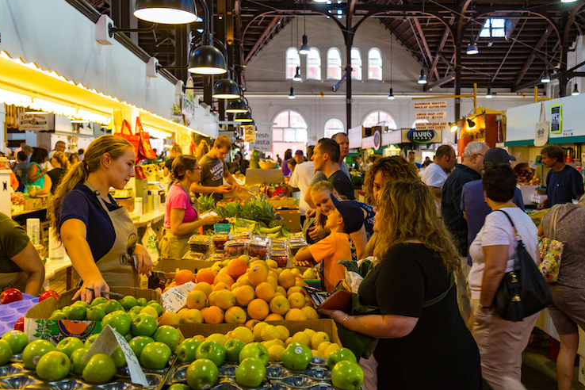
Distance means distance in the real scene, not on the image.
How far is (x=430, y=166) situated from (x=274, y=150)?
1860cm

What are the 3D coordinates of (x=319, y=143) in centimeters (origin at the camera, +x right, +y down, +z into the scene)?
(24, -46, 403)

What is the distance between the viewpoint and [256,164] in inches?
428

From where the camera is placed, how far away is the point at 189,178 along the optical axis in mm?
3834

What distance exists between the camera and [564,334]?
2.97 meters

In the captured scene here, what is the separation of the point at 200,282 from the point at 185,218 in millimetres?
1642

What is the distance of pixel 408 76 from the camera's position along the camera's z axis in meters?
24.3

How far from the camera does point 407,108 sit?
2445 cm

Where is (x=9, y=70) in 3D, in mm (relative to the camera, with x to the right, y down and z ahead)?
(-2318, -1024, 3702)

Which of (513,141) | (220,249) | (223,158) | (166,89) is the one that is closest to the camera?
(220,249)

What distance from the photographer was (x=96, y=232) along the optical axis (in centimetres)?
218

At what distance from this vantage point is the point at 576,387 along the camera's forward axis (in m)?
3.29

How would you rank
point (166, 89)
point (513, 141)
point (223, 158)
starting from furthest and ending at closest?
1. point (513, 141)
2. point (166, 89)
3. point (223, 158)

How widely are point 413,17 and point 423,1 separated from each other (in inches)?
61.5

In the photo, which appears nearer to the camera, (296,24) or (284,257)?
(284,257)

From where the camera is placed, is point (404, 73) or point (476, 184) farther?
point (404, 73)

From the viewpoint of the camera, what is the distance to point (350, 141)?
17.7 meters

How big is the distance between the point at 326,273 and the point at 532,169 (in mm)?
8538

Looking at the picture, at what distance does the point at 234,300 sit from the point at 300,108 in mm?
22810

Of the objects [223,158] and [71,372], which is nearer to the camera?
[71,372]

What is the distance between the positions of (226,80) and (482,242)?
17.0 feet

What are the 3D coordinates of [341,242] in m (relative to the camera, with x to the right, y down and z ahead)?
(0.28, 0.27, 2.64)

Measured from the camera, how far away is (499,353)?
8.45 ft
